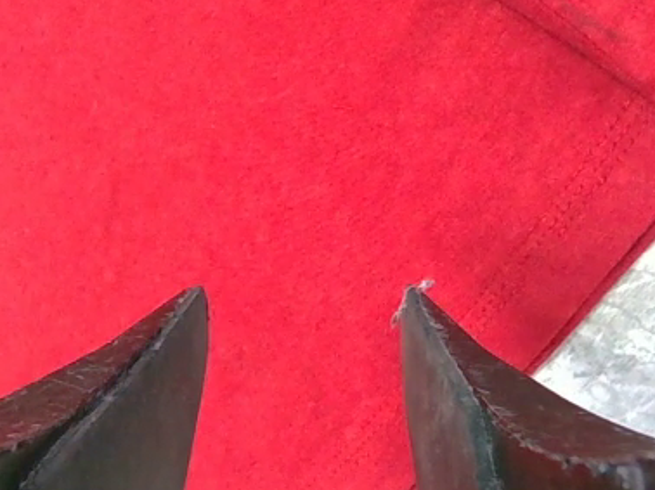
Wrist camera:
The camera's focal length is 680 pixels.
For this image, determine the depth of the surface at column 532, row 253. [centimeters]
20.1 centimeters
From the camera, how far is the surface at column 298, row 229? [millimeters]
225 millimeters
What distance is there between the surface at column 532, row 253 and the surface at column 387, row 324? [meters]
0.051 meters
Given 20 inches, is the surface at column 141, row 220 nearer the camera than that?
Yes
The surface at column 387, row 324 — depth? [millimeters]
220 millimeters
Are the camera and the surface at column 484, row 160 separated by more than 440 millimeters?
No
